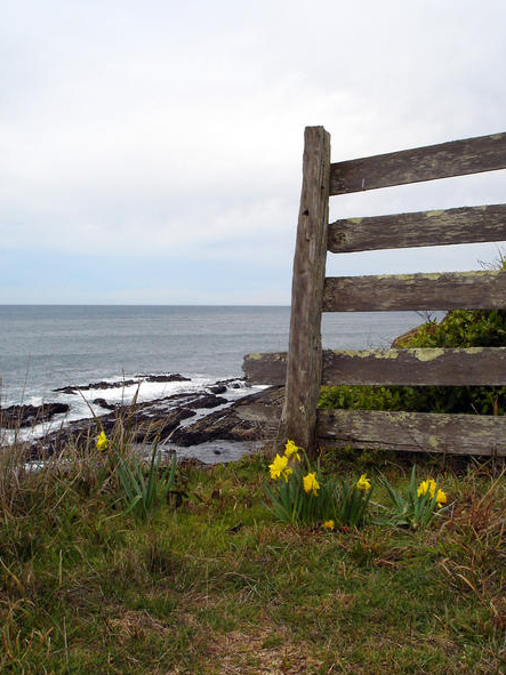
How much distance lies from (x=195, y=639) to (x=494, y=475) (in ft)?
9.10

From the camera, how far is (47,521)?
3735mm

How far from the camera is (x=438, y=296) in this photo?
188 inches

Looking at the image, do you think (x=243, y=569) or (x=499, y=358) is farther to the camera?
(x=499, y=358)

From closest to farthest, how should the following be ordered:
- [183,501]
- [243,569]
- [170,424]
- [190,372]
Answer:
[243,569] → [183,501] → [170,424] → [190,372]

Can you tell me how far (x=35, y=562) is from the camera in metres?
3.24

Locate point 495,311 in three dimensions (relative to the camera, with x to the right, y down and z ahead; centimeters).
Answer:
(225, -24, 543)

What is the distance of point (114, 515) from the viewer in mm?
3803

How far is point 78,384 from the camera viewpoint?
25.2 m

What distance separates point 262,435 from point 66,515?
265 inches

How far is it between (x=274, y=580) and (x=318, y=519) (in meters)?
0.74

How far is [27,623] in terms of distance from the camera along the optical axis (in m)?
2.69

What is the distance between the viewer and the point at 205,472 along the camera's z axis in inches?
224

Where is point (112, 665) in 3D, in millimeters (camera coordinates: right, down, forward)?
(-580, 1353, 2446)

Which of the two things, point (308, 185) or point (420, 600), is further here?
point (308, 185)

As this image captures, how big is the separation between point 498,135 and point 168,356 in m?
40.4

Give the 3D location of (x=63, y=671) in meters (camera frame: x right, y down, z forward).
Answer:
(-0.76, 1.33, 2.37)

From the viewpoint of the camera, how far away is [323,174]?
5.10 metres

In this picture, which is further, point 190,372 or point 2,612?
point 190,372

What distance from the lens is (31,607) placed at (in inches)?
111

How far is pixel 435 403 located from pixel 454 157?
224cm

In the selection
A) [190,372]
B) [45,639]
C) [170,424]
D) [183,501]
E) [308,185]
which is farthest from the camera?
[190,372]

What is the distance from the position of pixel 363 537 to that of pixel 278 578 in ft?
1.91
